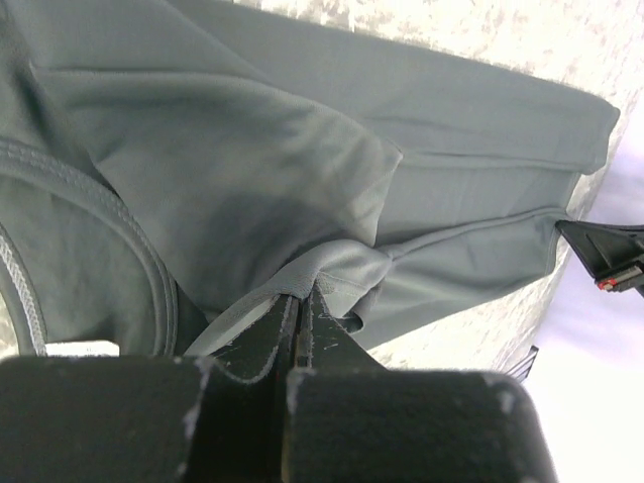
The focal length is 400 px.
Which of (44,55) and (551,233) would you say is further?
(551,233)

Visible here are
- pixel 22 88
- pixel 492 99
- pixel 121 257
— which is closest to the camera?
pixel 22 88

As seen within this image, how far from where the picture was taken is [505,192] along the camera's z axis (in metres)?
0.393

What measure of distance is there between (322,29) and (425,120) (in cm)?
10.6

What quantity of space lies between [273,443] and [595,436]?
2.905ft

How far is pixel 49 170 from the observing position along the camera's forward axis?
5.73 inches

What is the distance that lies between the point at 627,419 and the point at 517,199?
1.727 ft

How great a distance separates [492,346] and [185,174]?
539 mm

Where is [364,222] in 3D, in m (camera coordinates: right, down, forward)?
(0.027, -0.012, 0.248)

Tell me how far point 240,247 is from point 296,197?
1.64 inches

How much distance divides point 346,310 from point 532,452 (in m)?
0.248

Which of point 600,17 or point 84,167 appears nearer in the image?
point 84,167

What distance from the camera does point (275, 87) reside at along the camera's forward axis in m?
0.190

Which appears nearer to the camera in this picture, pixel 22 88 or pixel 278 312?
pixel 278 312

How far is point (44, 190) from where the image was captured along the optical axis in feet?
0.503

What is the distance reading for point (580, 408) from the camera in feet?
2.368

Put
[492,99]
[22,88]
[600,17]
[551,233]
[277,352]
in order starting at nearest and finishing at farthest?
[277,352], [22,88], [492,99], [600,17], [551,233]

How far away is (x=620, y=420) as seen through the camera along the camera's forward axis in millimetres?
673

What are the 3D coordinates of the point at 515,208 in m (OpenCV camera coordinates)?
(0.209, -0.035, 0.425)

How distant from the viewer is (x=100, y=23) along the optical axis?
0.128 metres

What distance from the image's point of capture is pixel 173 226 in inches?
7.49

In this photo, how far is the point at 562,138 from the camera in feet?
1.355

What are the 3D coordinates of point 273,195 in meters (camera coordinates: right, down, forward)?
(-0.027, -0.025, 0.216)
